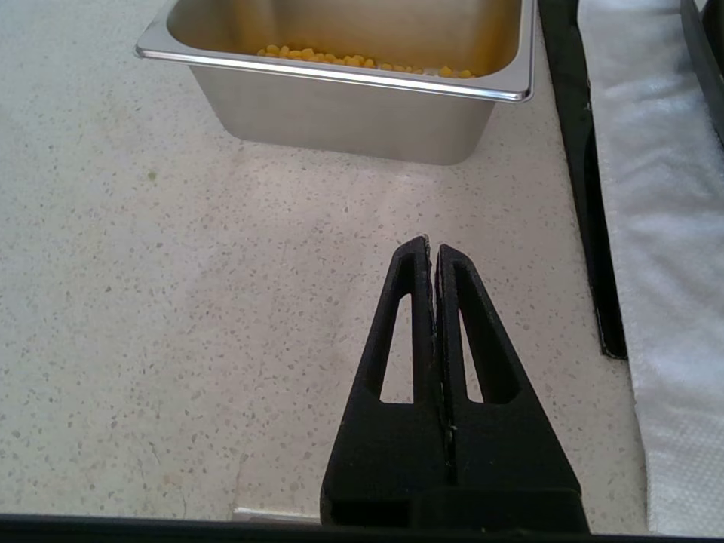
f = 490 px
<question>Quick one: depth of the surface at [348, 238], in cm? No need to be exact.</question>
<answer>That's 35 cm.</answer>
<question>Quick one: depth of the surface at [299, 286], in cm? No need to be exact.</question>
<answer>That's 33 cm.</answer>
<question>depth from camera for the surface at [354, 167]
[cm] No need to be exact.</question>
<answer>That's 39 cm.</answer>
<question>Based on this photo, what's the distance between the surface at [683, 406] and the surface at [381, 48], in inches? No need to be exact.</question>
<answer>Somewhere around 14 in.</answer>
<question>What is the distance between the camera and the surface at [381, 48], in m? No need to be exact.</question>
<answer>Looks like 0.44 m.</answer>
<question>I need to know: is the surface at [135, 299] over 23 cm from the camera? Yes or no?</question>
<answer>yes</answer>
